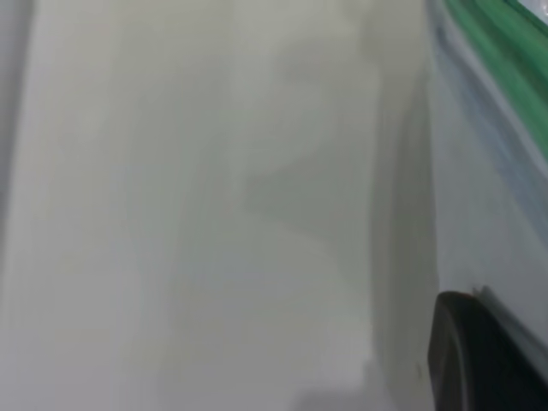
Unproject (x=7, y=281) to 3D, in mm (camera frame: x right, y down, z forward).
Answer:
(-174, 45, 339)

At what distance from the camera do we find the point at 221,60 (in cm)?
36.4

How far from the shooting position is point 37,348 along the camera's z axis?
322 mm

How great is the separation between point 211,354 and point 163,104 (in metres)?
0.17

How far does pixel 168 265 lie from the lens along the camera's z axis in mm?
333

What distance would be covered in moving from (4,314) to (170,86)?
0.604 feet

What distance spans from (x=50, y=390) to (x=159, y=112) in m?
0.19

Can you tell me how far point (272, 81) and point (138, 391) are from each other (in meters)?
0.21

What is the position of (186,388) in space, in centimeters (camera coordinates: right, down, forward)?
(-5.3, 10.1, 30.1)

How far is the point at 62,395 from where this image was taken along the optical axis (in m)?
0.31

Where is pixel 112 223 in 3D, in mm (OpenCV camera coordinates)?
(-110, 7, 348)

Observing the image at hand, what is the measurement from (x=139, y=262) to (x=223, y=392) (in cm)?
9.9

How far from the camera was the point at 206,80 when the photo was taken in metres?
0.36

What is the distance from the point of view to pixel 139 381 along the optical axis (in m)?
0.31

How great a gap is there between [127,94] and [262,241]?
0.15 meters

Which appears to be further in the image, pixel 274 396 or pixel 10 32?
pixel 10 32

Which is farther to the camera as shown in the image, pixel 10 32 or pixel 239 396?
pixel 10 32

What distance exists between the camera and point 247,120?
35.3 cm

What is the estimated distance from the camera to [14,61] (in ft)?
1.31

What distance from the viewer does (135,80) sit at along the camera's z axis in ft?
1.23
